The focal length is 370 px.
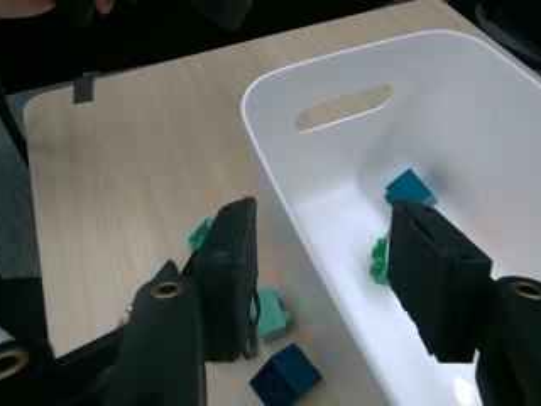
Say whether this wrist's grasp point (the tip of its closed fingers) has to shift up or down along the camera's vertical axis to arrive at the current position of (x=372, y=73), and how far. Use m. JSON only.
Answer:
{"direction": "up", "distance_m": 0.099}

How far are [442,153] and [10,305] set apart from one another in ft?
1.46

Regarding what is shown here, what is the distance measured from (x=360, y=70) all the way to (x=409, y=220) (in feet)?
0.64

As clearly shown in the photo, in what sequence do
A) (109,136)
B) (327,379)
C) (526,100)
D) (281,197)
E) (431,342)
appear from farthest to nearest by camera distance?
(109,136), (327,379), (526,100), (281,197), (431,342)

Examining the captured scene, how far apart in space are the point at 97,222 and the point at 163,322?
0.32 m

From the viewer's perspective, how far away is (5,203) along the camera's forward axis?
1102mm

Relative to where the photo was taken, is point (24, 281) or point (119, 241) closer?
point (119, 241)

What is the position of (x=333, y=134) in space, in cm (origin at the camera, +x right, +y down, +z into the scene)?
(5.2, -5.5, 29.5)

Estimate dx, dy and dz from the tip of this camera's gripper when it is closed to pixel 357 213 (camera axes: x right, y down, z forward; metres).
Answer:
(0.065, 0.004, 0.224)

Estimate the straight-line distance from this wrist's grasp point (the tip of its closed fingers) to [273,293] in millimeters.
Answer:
170

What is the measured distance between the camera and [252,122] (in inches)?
8.97

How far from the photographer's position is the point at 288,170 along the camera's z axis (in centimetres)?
30.3

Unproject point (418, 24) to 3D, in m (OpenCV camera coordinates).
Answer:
(0.213, -0.257, 0.514)

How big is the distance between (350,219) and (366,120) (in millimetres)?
90

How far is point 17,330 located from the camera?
365 millimetres

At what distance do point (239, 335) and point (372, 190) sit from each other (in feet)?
0.97

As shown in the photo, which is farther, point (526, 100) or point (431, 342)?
point (526, 100)

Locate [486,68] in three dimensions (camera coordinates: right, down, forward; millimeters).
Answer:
(150, -94, 246)

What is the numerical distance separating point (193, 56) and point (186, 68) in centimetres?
2.5

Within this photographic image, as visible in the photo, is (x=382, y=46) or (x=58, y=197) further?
(x=58, y=197)

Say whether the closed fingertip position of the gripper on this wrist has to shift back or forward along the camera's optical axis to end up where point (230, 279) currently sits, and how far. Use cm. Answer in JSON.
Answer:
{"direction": "back", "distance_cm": 4.3}

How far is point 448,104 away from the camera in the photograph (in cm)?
28.3

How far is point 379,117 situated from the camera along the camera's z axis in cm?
30.1

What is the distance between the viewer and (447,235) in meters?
0.08

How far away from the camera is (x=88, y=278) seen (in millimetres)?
314

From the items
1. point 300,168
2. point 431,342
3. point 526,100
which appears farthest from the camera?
point 300,168

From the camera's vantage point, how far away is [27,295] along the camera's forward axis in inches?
15.65
